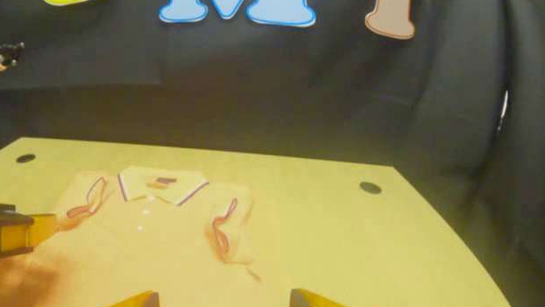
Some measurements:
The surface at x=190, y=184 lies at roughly 51.1 cm from the camera.
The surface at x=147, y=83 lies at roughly 60.8 cm from the camera.
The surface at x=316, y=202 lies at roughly 53.6 cm from the camera.
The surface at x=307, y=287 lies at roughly 32.9 cm from the camera.
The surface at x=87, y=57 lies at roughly 55.5 cm from the camera.
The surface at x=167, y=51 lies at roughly 58.4 cm from the camera.
